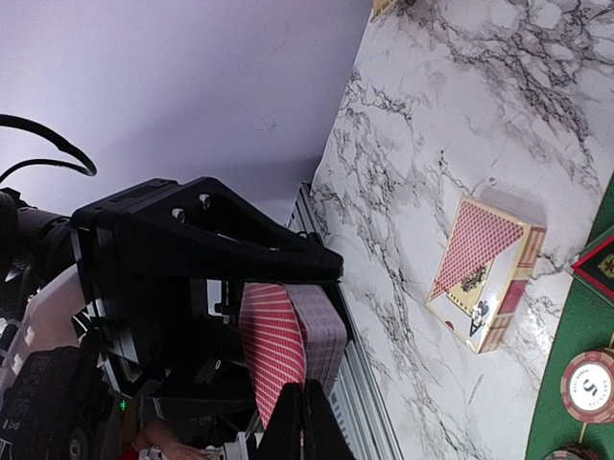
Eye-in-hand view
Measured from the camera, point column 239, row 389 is 13.9 centimeters away.
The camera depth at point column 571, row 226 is 14.5 centimeters.
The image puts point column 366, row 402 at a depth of 33.8 centimeters.
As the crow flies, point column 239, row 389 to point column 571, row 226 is 19.9 centimeters.
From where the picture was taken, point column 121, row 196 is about 12.2 centimeters away.
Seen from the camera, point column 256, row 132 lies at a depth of 53.6 centimeters.
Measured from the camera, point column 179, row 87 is 45.3 centimeters away.
